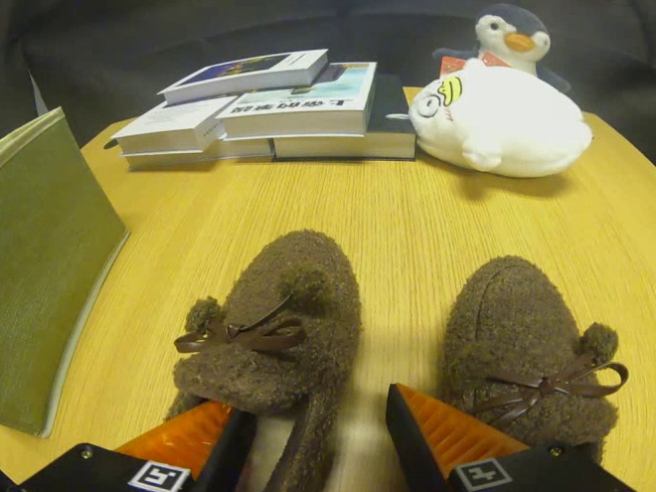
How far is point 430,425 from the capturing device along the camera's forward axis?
9.9 cm

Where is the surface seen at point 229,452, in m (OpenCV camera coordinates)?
(-0.034, 0.081, 0.087)

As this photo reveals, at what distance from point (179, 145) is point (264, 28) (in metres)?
0.426

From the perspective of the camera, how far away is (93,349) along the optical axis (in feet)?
0.663

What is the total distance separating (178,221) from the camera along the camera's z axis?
301 mm

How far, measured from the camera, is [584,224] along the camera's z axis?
23.9 cm

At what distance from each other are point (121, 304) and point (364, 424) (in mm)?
219

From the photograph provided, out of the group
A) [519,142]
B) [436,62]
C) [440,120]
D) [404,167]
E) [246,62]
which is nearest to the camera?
[519,142]

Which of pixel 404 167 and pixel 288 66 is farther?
pixel 288 66

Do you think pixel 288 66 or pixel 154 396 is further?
pixel 288 66

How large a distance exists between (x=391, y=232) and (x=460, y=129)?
134mm

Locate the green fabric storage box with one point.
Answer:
[1, 278]

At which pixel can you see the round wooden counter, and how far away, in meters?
(394, 204), 0.281 meters

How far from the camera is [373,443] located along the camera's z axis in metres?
0.145

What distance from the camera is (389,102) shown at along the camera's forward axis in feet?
1.225

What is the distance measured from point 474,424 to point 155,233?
315 millimetres

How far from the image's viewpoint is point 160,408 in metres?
0.167

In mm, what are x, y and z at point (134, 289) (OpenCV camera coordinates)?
(-166, 41, 243)

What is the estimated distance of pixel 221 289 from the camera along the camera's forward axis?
9.21 inches
